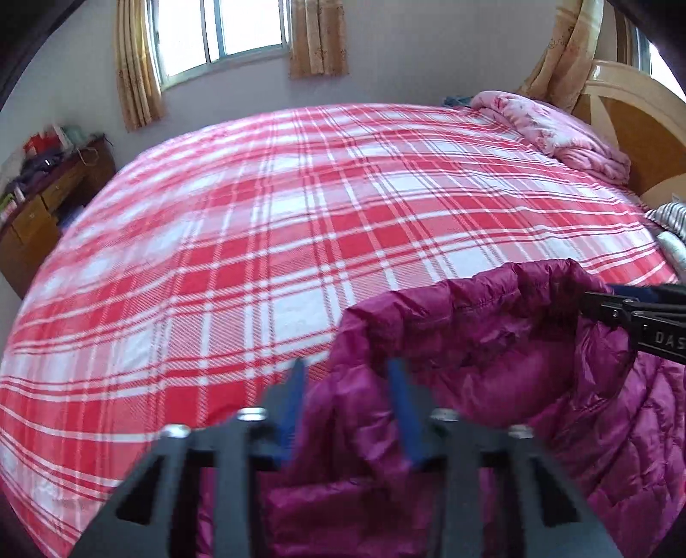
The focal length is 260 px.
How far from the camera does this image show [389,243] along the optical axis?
0.261 meters

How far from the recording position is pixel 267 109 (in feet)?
4.605

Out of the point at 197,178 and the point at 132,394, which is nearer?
the point at 132,394

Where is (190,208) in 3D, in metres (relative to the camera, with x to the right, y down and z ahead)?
(-0.238, -0.135, 0.341)

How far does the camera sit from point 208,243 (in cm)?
27.8

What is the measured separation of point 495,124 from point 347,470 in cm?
102.1

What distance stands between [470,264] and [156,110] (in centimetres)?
207.4

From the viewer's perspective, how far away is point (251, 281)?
0.774 feet

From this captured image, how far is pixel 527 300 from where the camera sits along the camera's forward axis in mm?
164

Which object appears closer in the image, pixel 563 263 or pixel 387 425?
pixel 387 425

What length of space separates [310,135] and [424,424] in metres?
0.636

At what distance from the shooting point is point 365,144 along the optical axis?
0.473 meters

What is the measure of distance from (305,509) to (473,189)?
0.414m

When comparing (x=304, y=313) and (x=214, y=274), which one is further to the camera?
(x=214, y=274)

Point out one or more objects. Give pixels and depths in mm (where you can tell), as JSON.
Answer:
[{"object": "pink floral quilt", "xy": [553, 125]}, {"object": "cluttered wooden desk", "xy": [46, 189]}, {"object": "wooden headboard", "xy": [634, 112]}, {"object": "magenta quilted puffer jacket", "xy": [492, 356], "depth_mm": 159}, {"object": "red plaid bed", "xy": [299, 214], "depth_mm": 301}, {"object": "striped pillow", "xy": [673, 219]}]

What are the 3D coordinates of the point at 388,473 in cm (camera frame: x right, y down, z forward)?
(1.7, 6.9, 8.6)

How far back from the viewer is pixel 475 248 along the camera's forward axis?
252mm

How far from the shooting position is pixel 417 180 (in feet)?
1.160
